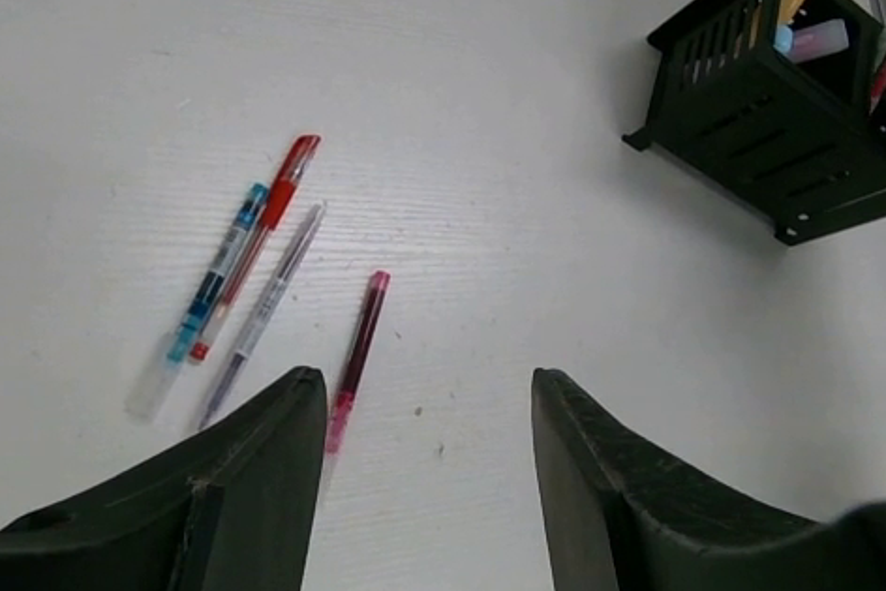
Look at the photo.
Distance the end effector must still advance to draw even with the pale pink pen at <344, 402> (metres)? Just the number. 0.134
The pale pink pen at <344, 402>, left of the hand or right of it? left
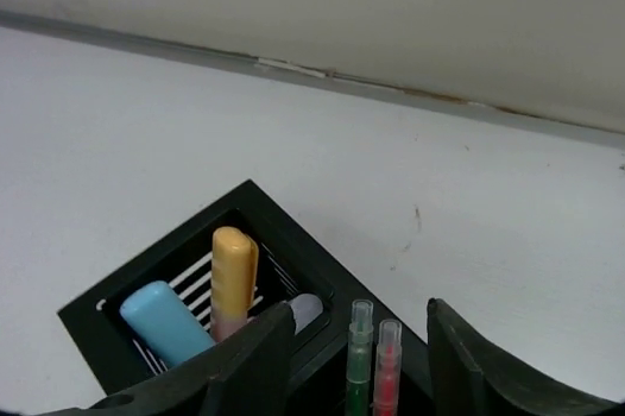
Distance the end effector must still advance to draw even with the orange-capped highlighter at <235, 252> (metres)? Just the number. 0.059
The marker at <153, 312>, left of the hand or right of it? left
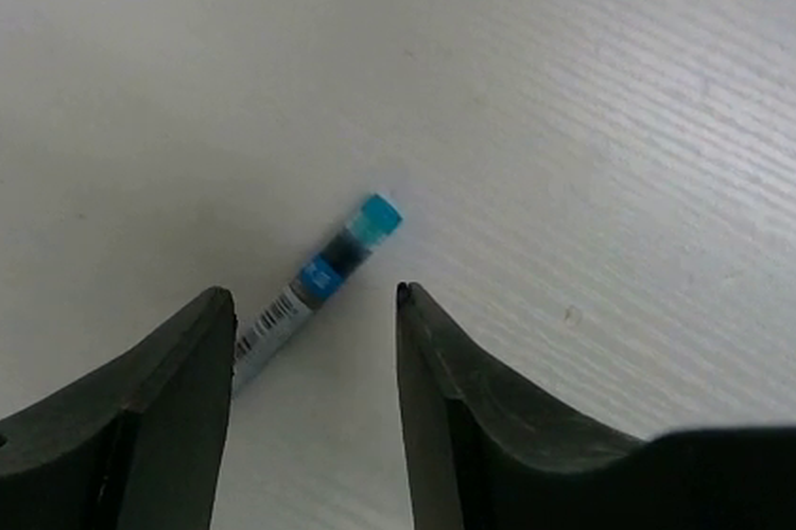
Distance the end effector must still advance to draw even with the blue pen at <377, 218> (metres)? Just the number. 0.028
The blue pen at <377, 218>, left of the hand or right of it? right
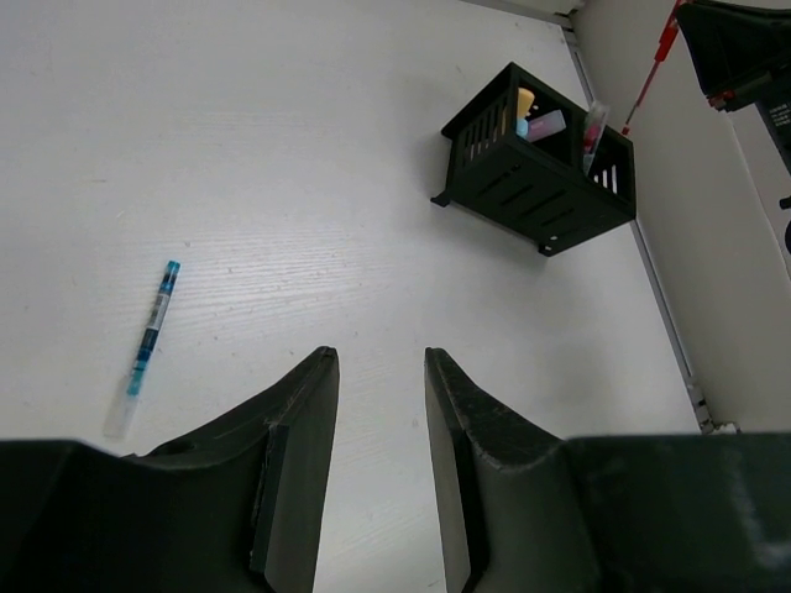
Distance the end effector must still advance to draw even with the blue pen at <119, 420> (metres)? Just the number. 0.074
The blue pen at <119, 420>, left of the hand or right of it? left
